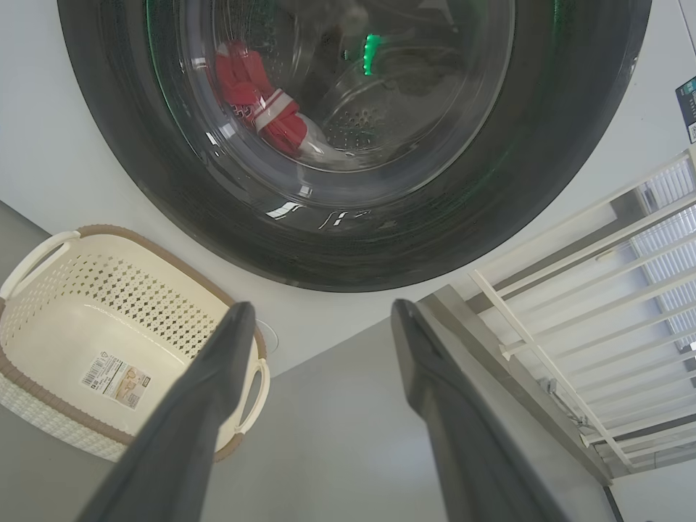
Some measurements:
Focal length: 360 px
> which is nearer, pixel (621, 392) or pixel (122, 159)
pixel (122, 159)
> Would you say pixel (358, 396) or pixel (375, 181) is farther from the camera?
pixel (358, 396)
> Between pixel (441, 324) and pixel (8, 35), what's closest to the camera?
pixel (8, 35)
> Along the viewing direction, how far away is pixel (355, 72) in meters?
0.416m
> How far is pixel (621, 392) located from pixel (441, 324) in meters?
1.209m
